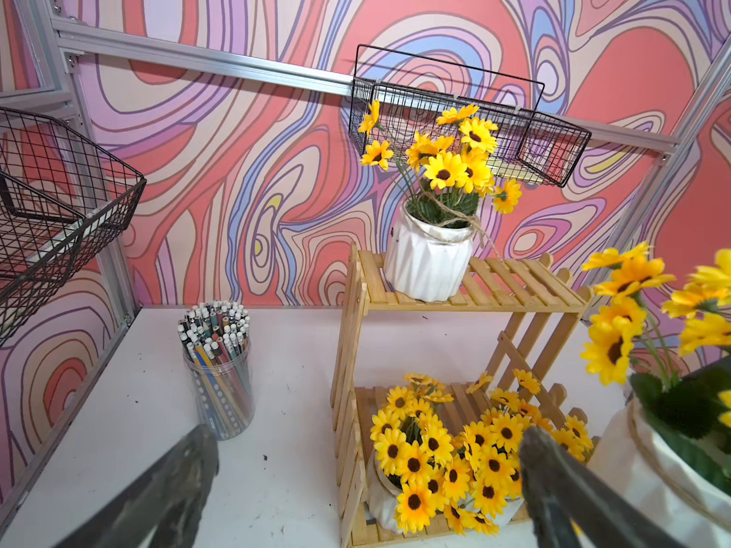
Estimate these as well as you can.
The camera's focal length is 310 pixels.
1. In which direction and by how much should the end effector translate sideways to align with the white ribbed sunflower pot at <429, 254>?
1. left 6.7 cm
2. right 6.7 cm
2.
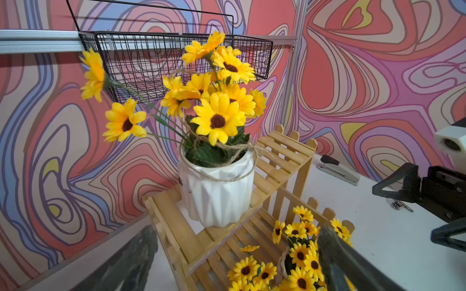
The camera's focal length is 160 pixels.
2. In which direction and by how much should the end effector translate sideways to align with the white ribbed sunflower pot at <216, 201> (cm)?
left 1.8 cm
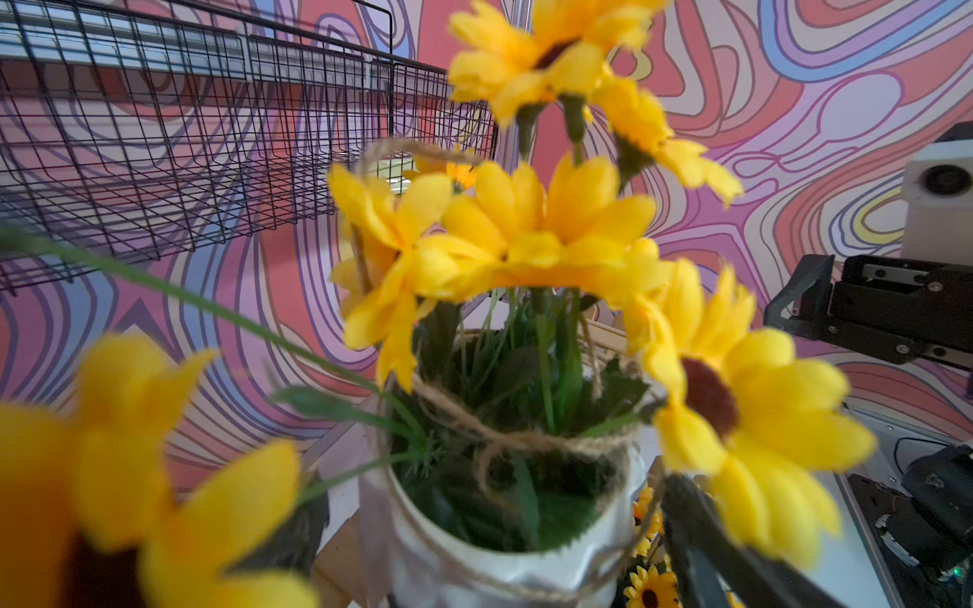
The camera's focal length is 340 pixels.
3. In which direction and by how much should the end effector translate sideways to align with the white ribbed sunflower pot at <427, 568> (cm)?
left 1.4 cm
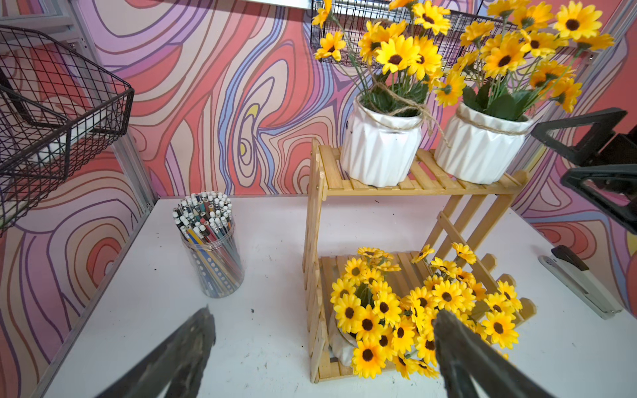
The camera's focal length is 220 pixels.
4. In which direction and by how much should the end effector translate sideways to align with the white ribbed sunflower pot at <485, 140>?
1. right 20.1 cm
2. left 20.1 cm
1.
